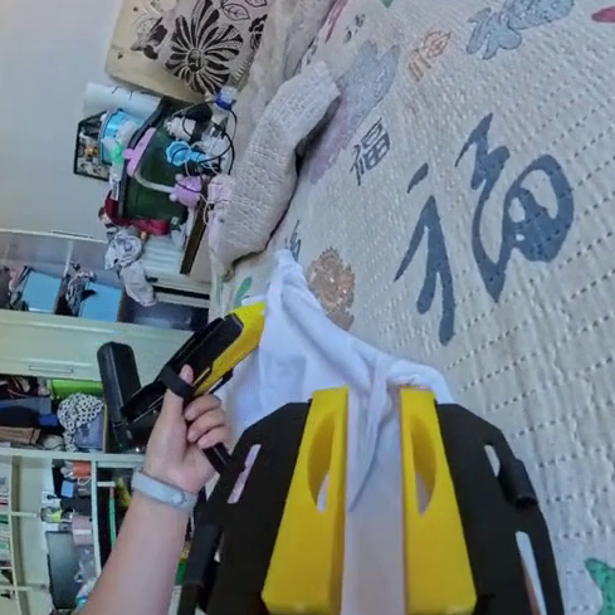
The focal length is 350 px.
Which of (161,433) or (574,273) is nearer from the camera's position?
(574,273)

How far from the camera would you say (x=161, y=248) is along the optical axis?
1.562 meters

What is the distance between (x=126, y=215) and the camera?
144.5cm

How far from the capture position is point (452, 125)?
0.185 meters

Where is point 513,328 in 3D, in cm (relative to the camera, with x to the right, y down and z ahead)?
(7.7, 0.5, 11.9)

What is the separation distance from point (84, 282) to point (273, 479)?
2.594 meters

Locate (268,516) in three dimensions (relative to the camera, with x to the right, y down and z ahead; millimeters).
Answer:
(-10, 45, 69)

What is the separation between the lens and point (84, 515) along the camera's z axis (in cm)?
160.5

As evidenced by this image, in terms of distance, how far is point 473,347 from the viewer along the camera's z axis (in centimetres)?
13.6

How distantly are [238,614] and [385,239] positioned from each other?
0.208 m

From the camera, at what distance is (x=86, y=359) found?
1868 mm

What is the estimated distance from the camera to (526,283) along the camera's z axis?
0.119 meters

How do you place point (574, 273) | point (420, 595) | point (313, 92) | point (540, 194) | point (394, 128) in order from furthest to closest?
point (313, 92), point (394, 128), point (540, 194), point (574, 273), point (420, 595)

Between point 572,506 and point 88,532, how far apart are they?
2221 millimetres

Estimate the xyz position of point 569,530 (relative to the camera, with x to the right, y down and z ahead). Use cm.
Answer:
(8.2, 6.7, 7.5)

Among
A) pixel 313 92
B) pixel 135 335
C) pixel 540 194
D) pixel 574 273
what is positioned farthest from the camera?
pixel 135 335

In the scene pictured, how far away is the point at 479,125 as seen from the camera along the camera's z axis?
0.163 m

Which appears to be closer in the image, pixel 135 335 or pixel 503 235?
pixel 503 235

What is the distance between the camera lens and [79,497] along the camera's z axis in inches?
68.16

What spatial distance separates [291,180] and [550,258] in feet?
1.147

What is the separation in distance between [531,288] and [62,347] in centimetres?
229.6

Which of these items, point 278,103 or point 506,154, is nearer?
point 506,154

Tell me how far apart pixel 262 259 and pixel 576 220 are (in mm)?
421
